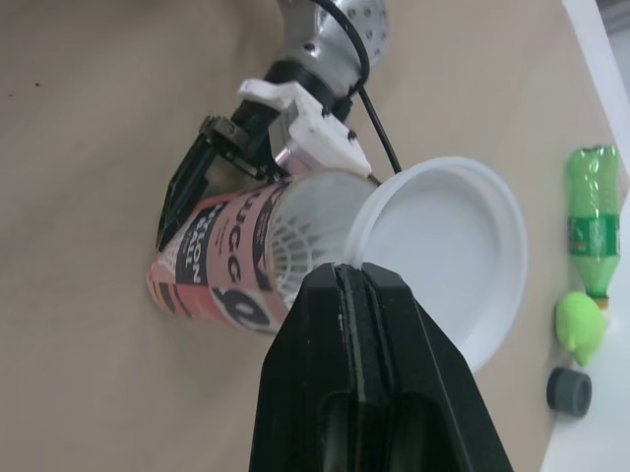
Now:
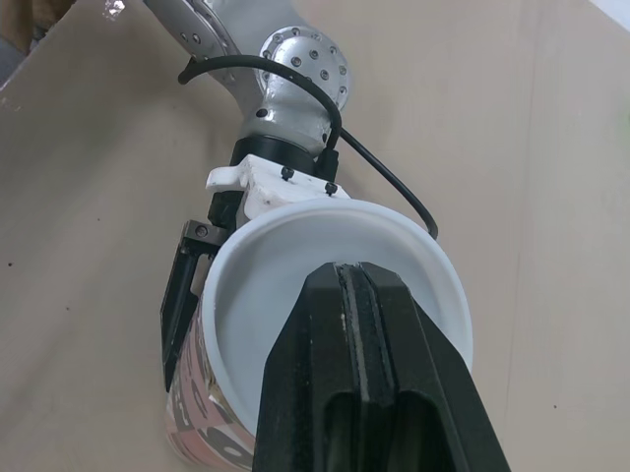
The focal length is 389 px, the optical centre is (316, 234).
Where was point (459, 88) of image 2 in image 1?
[456, 82]
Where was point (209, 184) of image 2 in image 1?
[243, 90]
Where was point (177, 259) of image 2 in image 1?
[200, 144]
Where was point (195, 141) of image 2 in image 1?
[230, 39]
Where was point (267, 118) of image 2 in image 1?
[312, 53]
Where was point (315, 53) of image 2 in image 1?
[368, 12]
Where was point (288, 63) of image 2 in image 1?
[346, 12]
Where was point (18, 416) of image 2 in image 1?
[21, 229]
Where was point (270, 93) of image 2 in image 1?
[321, 32]
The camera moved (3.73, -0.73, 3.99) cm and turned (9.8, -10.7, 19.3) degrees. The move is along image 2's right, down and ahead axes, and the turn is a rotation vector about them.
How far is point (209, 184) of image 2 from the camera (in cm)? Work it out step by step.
In image 1: (243, 90)
Lens distortion: small
Corrected for the turn = (243, 90) rotated by (-9.8, 10.7, -19.3) degrees = (287, 181)
Parallax in x = 287 - 209 = 78 px
Pixels from centre = 287 - 316 = -29 px
Depth = (focal length * move right - pixels from centre * move ahead) / parallax = (389 * 3.73 - (-29) * 3.99) / 78 = (1450.97 - (-115.71)) / 78 = 1566.68 / 78 = 20.1 cm
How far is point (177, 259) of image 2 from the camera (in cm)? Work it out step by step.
In image 1: (200, 144)
Lens distortion: small
Corrected for the turn = (200, 144) rotated by (-9.8, 10.7, -19.3) degrees = (265, 242)
Parallax in x = 265 - 177 = 88 px
Pixels from centre = 265 - 316 = -51 px
Depth = (focal length * move right - pixels from centre * move ahead) / parallax = (389 * 3.73 - (-51) * 3.99) / 88 = (1450.97 - (-203.49)) / 88 = 1654.46 / 88 = 18.8 cm
